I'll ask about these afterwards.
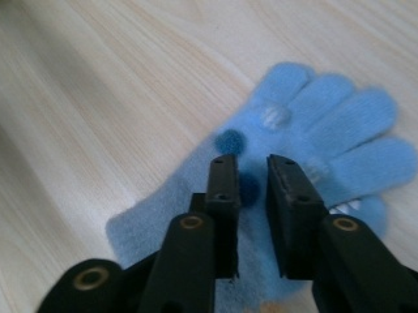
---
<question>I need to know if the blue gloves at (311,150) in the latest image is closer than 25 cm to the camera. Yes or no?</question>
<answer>Yes.</answer>
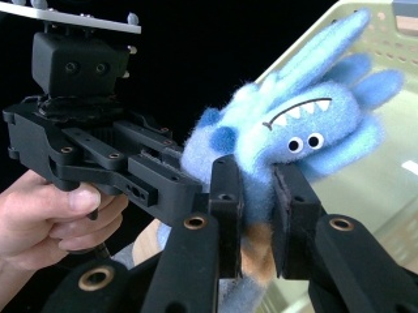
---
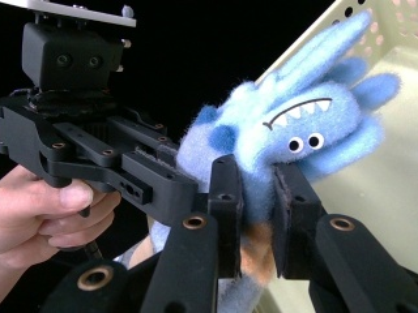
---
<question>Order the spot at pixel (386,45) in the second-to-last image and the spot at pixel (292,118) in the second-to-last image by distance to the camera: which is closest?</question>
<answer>The spot at pixel (292,118) in the second-to-last image.</answer>
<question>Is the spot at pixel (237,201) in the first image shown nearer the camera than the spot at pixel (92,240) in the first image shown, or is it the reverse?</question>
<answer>The spot at pixel (237,201) in the first image shown.</answer>
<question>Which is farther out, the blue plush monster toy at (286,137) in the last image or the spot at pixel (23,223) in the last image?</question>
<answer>The spot at pixel (23,223) in the last image.</answer>
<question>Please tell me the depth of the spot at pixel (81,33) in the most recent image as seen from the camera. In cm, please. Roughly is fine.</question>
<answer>Approx. 17 cm.</answer>
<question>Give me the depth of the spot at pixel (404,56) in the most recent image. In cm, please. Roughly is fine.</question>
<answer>Approx. 26 cm.</answer>
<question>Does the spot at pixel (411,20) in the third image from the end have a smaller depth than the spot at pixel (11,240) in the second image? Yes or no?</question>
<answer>Yes.</answer>
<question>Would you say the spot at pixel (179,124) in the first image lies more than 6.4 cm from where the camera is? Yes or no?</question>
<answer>Yes.</answer>
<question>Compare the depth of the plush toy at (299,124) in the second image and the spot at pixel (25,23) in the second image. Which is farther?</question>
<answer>The spot at pixel (25,23) in the second image.</answer>
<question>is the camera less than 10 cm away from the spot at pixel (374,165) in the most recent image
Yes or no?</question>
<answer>No.</answer>
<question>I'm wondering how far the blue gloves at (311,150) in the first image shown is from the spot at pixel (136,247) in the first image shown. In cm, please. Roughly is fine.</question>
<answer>Approx. 8 cm.</answer>
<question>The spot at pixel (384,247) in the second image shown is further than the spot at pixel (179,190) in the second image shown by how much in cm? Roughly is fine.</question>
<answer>Approx. 4 cm.</answer>
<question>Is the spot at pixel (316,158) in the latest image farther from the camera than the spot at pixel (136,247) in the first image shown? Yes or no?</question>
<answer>No.</answer>
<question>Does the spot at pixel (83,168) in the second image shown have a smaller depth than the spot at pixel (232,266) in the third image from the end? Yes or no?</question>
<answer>No.</answer>
